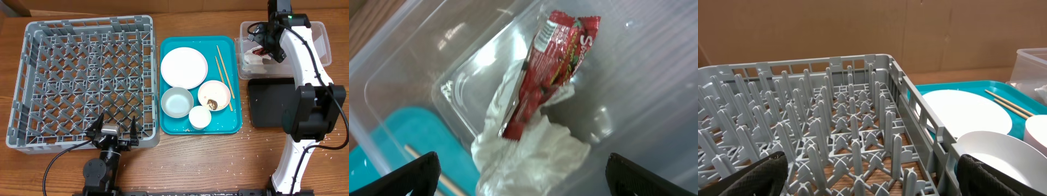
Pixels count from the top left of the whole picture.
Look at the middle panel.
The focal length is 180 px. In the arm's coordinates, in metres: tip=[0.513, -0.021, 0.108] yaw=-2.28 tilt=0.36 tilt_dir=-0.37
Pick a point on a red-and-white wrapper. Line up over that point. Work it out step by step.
Red-and-white wrapper: pixel (553, 60)
Where the gripper would land: (531, 129)
Offset right in the picture: about 0.019 m
Offset up in the picture: about 0.062 m
Picture right, in the arm's axes = (cos(yaw), sin(yaw)) = (cos(-2.28), sin(-2.28)) = (-0.651, -0.759)
Picture up, in the arm's axes = (-sin(yaw), cos(yaw)) = (0.759, -0.651)
Move = offset right * picture right + offset up * picture up = 0.019 * (-0.651, -0.759) + 0.062 * (0.759, -0.651) = (0.035, -0.055) m
New position = tip + move = (0.513, -0.021) + (0.035, -0.055) = (0.548, -0.076) m
Distance to move = sqrt(0.035^2 + (-0.055)^2) = 0.065 m
Lined up already (within 0.02 m)? 0.065 >= 0.02, so no
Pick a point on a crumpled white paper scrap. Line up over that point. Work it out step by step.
Crumpled white paper scrap: pixel (529, 149)
Where the gripper would land: (531, 129)
Offset right in the picture: about -0.002 m
Offset up in the picture: about -0.020 m
Picture right, in the arm's axes = (cos(yaw), sin(yaw)) = (cos(-2.28), sin(-2.28)) = (-0.651, -0.759)
Picture up, in the arm's axes = (-sin(yaw), cos(yaw)) = (0.759, -0.651)
Move = offset right * picture right + offset up * picture up = -0.002 * (-0.651, -0.759) + (-0.020) * (0.759, -0.651) = (-0.014, 0.015) m
New position = tip + move = (0.513, -0.021) + (-0.014, 0.015) = (0.499, -0.006) m
Distance to move = sqrt((-0.014)^2 + 0.015^2) = 0.021 m
Lined up already (within 0.02 m)? 0.021 >= 0.02, so no
